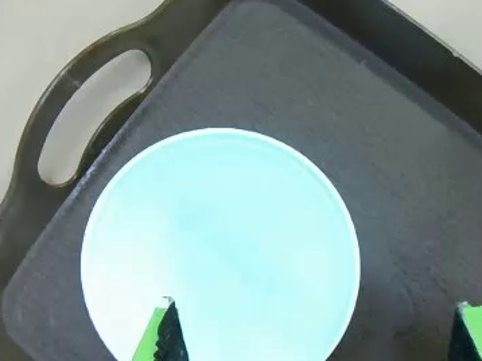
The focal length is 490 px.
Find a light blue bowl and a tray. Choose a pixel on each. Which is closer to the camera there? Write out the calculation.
Light blue bowl: pixel (221, 221), depth ~ 19.5 cm
Tray: pixel (470, 201), depth ~ 26.1 cm
Comparison: 19.5 < 26.1
Closer: light blue bowl
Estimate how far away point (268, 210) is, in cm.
19.7
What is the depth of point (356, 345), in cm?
24.0
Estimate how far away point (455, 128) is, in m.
0.27
